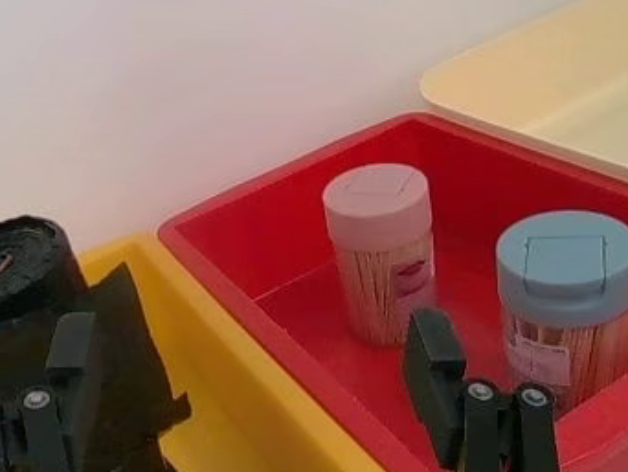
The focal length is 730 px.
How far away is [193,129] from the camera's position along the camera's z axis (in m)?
0.457

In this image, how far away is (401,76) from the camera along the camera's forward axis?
0.531 metres

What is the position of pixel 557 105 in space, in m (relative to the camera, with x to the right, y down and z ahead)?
(0.189, -0.102, 0.589)

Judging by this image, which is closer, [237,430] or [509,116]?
[237,430]

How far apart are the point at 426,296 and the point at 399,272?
26 mm

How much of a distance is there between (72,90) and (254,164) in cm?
13.2

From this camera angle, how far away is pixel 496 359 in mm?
373

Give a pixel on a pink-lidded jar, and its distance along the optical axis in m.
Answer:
(381, 245), 0.359 m

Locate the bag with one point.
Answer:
(10,340)

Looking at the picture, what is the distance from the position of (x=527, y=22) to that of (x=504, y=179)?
19.4 cm

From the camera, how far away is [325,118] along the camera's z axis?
1.666 feet

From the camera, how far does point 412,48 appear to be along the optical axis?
1.731 feet

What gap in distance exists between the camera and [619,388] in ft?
0.856

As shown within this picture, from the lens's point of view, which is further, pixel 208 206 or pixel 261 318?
pixel 208 206

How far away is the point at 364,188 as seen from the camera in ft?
1.230

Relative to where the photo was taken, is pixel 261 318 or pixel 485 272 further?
pixel 485 272

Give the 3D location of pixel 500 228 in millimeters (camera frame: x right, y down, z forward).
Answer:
(110, -4, 441)

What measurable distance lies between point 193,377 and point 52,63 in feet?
0.630

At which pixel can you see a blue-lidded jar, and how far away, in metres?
[564,294], 0.284 metres

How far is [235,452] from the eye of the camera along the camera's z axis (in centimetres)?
34.1
